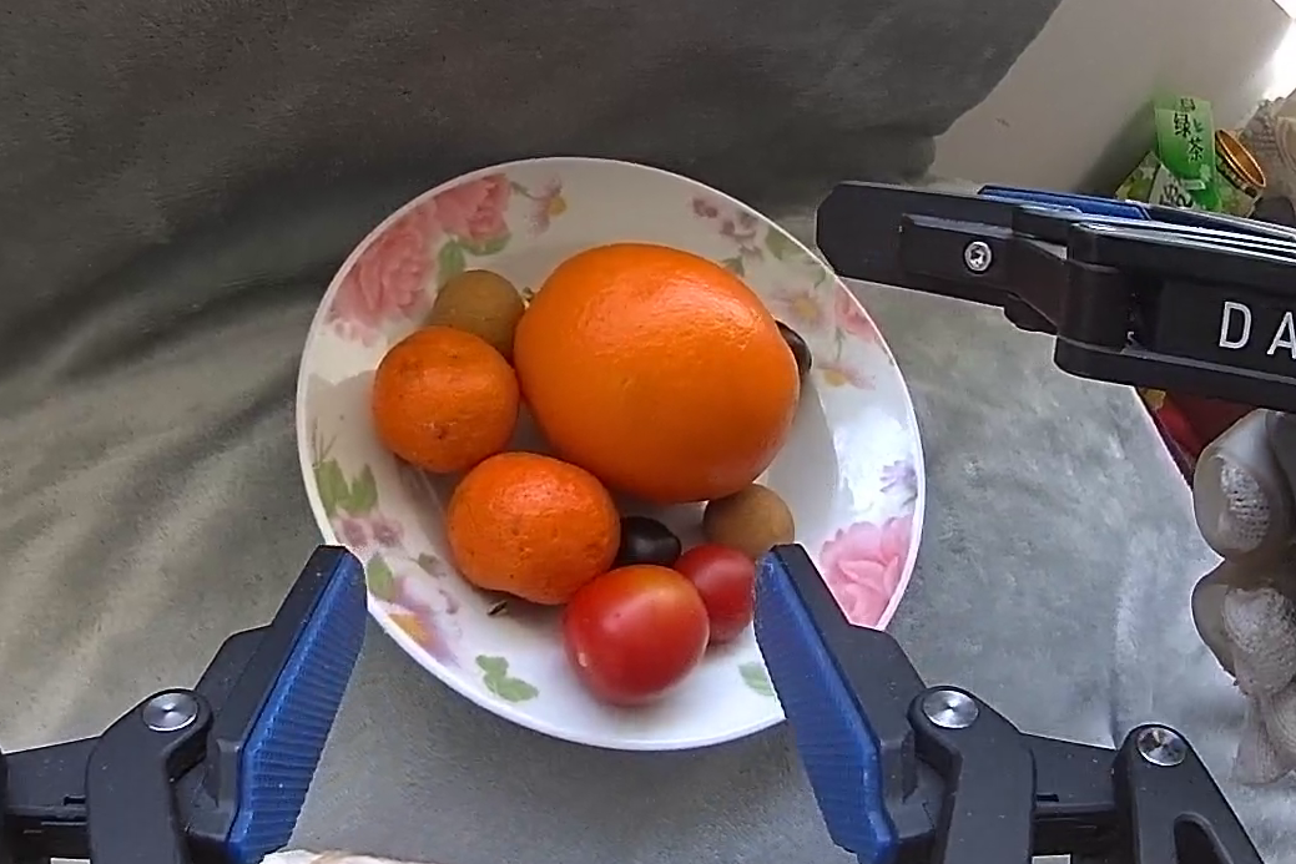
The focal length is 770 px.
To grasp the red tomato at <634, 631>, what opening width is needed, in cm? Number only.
3.1
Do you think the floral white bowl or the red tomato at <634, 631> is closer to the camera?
red tomato
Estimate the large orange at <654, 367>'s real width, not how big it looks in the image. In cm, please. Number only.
7.2
